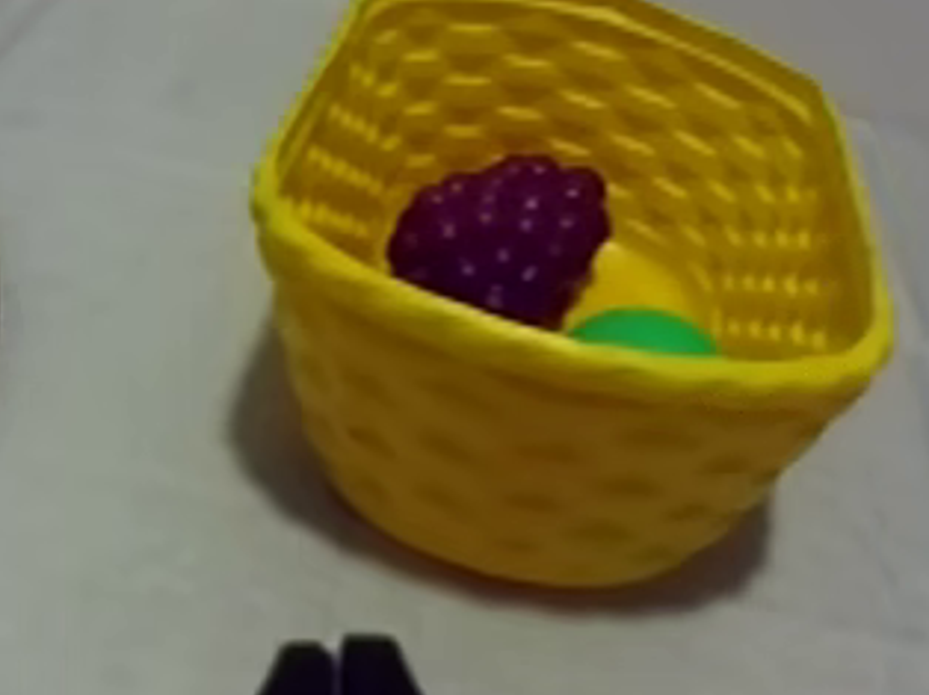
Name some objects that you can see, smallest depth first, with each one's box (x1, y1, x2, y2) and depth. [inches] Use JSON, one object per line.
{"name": "green object", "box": [568, 308, 716, 355], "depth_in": 13.7}
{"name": "purple grape bunch", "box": [388, 154, 609, 328], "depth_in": 15.3}
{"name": "yellow fruit", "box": [562, 237, 710, 331], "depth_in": 17.7}

